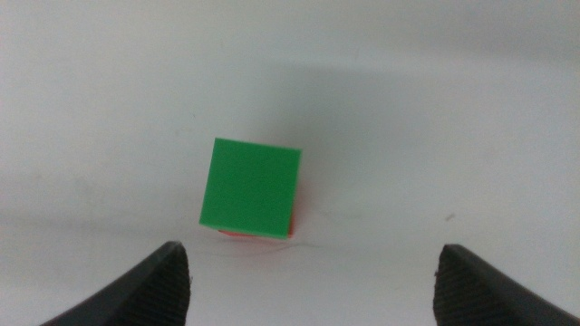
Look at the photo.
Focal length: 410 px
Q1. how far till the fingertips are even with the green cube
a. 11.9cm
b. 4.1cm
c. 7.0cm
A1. a

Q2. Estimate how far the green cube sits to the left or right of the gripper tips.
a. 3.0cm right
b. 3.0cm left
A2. b

